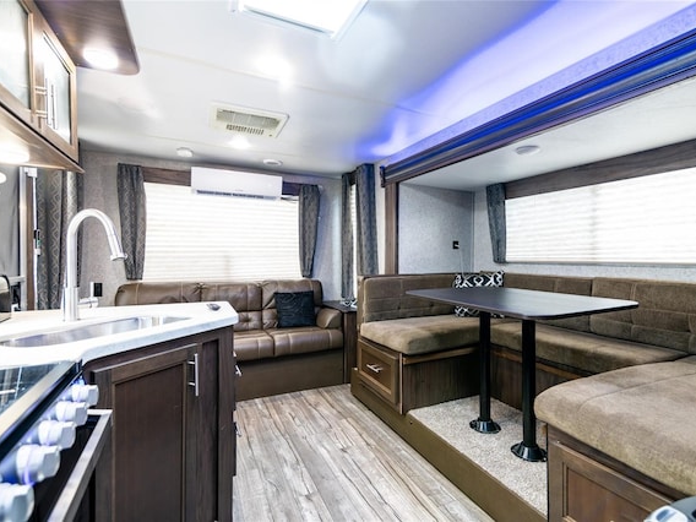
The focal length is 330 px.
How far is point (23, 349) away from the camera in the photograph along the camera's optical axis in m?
0.98

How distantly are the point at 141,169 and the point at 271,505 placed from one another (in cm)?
334

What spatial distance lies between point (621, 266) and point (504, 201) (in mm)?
1287

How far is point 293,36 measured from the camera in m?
1.62

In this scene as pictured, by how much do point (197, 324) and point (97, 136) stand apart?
271 centimetres

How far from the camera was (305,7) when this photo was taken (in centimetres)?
145

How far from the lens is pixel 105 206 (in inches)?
137

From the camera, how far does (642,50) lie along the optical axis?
1589 millimetres

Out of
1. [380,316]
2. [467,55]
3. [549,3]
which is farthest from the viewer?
[380,316]

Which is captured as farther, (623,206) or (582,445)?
(623,206)

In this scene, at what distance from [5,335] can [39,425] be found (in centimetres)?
86

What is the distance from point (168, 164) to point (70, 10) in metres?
2.61

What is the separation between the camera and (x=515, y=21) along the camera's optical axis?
1.50m

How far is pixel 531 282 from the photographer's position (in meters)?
3.05

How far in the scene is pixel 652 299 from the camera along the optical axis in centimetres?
217

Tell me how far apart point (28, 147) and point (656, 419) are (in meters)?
2.65

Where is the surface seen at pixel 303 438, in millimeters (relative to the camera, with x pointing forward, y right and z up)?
(2351, -312, -1260)

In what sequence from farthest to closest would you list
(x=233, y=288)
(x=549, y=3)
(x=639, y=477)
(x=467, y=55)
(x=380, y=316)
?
1. (x=233, y=288)
2. (x=380, y=316)
3. (x=467, y=55)
4. (x=549, y=3)
5. (x=639, y=477)

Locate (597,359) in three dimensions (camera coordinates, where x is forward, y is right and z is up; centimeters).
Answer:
(198, 156, -61)

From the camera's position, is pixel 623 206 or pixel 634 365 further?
pixel 623 206

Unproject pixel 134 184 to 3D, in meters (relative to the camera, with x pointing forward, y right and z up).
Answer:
(3.48, -2.19, 0.79)

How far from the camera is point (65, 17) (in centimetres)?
133

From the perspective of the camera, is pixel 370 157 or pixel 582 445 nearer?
pixel 582 445
